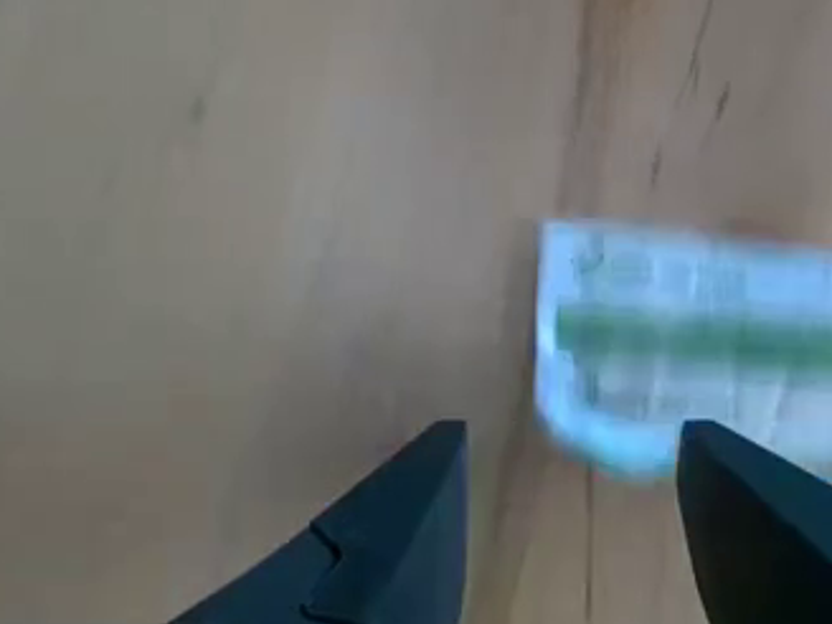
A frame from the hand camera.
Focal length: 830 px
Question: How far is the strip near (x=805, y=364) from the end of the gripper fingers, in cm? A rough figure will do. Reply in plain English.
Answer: The gap from the gripper tips to the strip near (x=805, y=364) is around 4 centimeters.

